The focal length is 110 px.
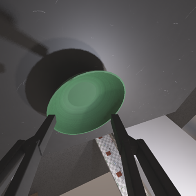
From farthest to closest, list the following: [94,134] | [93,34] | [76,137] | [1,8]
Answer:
[94,134], [76,137], [93,34], [1,8]

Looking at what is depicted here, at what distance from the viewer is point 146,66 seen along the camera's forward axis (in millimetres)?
321

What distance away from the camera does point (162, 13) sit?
241 millimetres

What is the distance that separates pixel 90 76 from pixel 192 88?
22.47 inches

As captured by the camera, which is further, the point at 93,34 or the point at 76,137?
the point at 76,137

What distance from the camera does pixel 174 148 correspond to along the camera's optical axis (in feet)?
4.414

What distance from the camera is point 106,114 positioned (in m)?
0.312

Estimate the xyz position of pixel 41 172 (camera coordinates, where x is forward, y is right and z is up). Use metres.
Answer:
(1.934, -1.048, -1.383)

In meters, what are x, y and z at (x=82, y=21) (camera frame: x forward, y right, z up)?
(0.181, -0.027, 0.128)

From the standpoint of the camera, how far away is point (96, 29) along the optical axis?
7.87 inches

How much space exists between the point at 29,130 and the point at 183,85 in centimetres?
60.9

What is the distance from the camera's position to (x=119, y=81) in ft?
0.778

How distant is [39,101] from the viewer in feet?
0.776

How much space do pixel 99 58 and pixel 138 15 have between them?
108mm

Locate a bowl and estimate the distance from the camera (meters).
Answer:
(86, 101), 0.298 meters

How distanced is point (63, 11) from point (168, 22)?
0.238 meters

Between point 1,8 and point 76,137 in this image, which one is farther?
point 76,137

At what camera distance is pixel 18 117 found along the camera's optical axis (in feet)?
0.783
